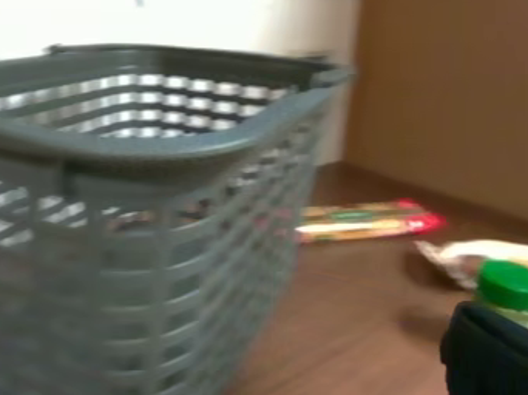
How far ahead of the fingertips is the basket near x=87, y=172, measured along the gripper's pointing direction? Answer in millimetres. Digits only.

121

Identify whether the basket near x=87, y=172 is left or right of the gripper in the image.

left

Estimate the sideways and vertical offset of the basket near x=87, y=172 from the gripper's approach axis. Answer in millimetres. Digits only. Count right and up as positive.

[-48, -30]

